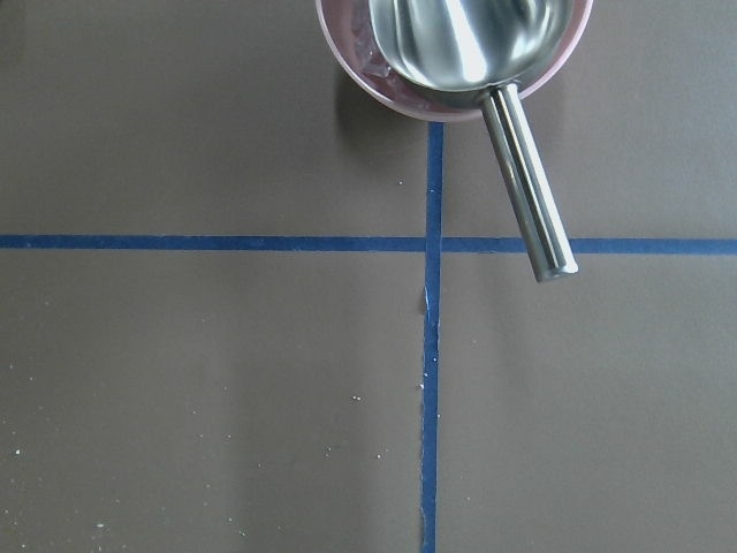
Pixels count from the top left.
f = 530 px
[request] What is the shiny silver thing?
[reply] It is a metal scoop with a round, tube-like handle.
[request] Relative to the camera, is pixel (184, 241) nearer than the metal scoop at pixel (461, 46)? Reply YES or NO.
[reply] NO
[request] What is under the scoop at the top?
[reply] It is a round pink container, like a bowl.
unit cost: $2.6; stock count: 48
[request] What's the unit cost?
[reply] The unit cost is $2.6.
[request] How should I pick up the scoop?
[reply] Grip it by its handle.
